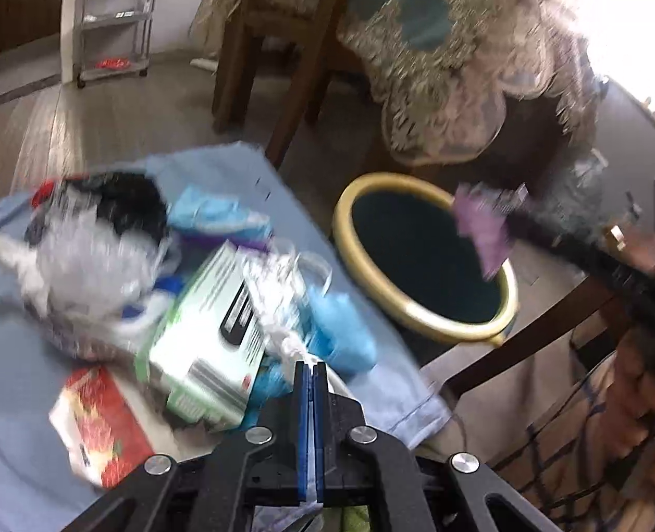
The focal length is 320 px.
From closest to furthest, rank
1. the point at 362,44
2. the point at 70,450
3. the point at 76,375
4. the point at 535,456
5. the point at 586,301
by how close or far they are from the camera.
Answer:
the point at 70,450
the point at 76,375
the point at 535,456
the point at 586,301
the point at 362,44

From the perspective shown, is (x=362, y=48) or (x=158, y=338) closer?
(x=158, y=338)

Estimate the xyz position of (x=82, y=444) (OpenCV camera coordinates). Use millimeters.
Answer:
(-150, 106, 131)

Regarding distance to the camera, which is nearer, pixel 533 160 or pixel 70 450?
pixel 70 450

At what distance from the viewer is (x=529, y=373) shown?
666mm

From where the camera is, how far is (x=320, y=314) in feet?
0.800

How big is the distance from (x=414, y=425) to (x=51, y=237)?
305 millimetres

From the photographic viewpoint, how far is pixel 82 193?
213 millimetres

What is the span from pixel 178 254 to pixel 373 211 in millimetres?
281

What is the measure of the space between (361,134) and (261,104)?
40.6cm

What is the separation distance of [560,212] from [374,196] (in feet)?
3.769

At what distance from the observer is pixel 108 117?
2.725ft

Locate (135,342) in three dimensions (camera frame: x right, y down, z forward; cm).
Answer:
(-11.6, 4.4, 16.5)

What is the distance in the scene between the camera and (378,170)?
1.765 feet

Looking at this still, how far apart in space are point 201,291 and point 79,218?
138 mm

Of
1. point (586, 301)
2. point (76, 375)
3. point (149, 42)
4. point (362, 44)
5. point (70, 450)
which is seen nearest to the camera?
point (70, 450)

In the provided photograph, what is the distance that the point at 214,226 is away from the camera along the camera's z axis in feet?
0.830

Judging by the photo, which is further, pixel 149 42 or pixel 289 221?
pixel 149 42

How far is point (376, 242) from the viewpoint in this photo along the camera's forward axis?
1.672ft

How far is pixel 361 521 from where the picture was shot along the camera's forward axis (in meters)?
0.325

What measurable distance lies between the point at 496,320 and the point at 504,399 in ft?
1.325

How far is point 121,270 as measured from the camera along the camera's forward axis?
166 mm

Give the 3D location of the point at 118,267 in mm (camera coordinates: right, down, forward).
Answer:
(-125, -2, 163)
